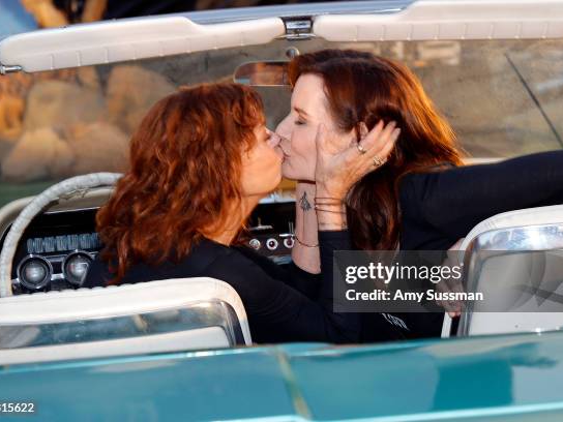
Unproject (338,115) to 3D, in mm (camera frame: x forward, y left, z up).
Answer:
(5524, -161, 268)

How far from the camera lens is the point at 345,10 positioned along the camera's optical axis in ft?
21.4

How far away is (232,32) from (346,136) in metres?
0.72

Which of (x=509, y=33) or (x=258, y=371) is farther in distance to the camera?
(x=509, y=33)

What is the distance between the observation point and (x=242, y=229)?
20.9 feet

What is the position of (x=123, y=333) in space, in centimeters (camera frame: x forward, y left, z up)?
(359, 29, -22)

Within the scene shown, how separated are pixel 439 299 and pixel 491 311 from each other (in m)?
0.98

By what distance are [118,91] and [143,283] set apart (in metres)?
4.80

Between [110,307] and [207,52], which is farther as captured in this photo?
[207,52]

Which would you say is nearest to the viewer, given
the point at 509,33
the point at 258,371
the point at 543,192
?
the point at 258,371

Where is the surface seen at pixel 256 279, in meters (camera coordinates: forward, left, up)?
(4.87, 0.06, -0.17)

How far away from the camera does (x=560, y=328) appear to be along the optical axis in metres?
3.26

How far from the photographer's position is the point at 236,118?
5.37 metres

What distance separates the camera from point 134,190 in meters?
5.38

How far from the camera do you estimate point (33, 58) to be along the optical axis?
19.4 feet

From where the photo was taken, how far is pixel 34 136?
36.0 feet

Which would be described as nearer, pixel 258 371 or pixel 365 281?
pixel 258 371

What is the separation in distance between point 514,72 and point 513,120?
1.63ft

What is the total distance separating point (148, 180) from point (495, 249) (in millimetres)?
1840

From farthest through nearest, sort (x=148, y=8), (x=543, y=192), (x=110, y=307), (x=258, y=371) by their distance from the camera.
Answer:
1. (x=148, y=8)
2. (x=543, y=192)
3. (x=110, y=307)
4. (x=258, y=371)

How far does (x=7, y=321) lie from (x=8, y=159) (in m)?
15.2

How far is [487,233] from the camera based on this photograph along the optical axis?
3.71 metres

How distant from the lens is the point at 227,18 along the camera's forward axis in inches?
255
